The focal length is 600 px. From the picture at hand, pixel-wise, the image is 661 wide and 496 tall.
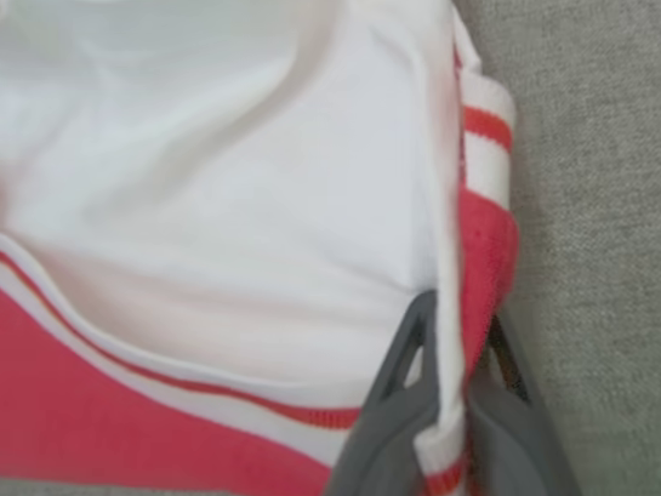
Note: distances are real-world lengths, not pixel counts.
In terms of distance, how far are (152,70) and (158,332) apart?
6.7cm

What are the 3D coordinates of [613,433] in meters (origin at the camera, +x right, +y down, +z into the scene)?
(0.048, 0.032, 0.094)

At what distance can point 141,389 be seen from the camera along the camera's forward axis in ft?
0.443

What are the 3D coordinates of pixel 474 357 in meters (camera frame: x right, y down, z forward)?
(0.020, 0.016, 0.084)

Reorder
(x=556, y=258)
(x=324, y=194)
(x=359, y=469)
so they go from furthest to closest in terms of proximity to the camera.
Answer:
(x=324, y=194), (x=556, y=258), (x=359, y=469)

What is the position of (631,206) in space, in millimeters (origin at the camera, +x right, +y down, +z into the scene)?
(58, -8, 108)

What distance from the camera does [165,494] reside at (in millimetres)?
136

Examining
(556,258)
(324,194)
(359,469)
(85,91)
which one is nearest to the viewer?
(359,469)

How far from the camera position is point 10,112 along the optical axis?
179 mm

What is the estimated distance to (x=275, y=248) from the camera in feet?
0.441

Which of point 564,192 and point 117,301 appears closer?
point 564,192

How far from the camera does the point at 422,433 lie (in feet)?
0.249

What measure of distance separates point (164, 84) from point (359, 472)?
0.396 feet

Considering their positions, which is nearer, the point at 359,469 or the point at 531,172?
the point at 359,469

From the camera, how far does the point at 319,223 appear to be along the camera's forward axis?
5.17 inches

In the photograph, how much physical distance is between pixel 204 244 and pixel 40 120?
65mm

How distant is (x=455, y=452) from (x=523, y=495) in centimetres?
1.3

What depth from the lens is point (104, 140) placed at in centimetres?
16.4

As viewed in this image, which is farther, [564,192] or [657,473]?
[564,192]

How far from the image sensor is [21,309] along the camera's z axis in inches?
6.24

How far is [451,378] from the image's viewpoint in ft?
0.264

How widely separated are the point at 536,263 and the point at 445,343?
39 mm

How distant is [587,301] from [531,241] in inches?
0.67
